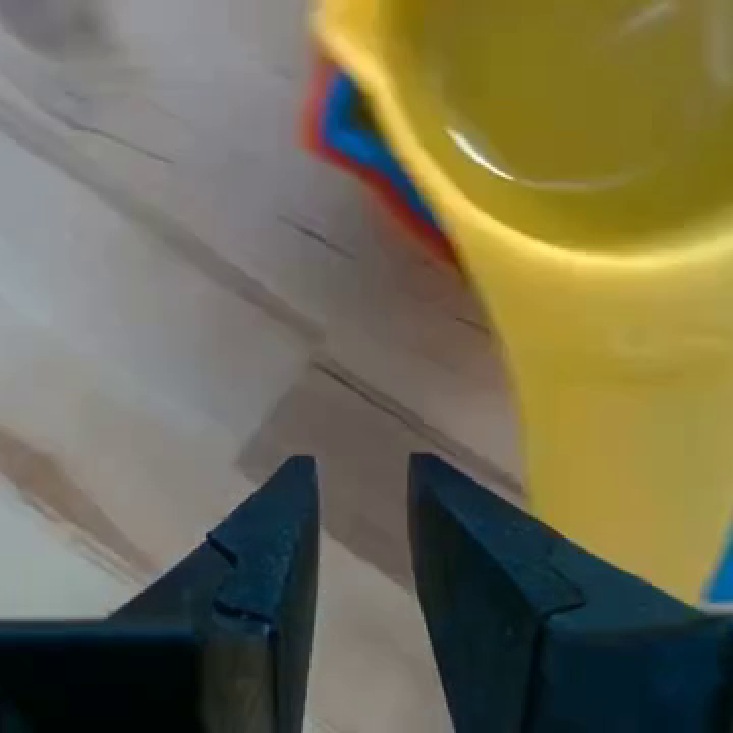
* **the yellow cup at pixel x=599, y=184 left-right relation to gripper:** Right
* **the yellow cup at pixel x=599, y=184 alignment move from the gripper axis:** Right 49 mm, up 44 mm
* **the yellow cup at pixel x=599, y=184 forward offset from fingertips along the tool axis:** 42 mm
